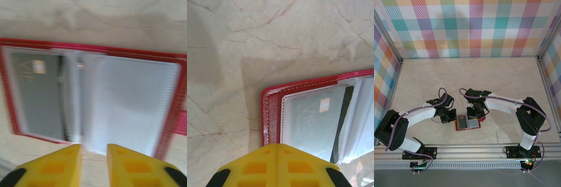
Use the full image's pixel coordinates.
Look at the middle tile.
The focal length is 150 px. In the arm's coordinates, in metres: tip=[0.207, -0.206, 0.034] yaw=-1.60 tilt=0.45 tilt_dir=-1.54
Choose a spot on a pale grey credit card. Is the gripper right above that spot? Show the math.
Pale grey credit card: at (319, 120)
Going straight down, the gripper lands at: (267, 136)
Gap right in the picture ≈ 0.042 m
Gap up in the picture ≈ 0.003 m
Picture right, in the arm's axes = (cos(yaw), sin(yaw)) = (cos(-1.60), sin(-1.60)) = (-0.029, -1.000)
Picture up, in the arm's axes = (-sin(yaw), cos(yaw)) = (1.000, -0.029)
Move = gap right * picture right + gap up * picture up = 0.042 * (-0.029, -1.000) + 0.003 * (1.000, -0.029) = (0.002, -0.042) m
Goal = tip + move = (0.207, -0.206) + (0.002, -0.042) = (0.209, -0.248) m
Distance to move = sqrt(0.002^2 + (-0.042)^2) = 0.042 m
Lined up (within 0.02 m)? 0.042 >= 0.02, so no
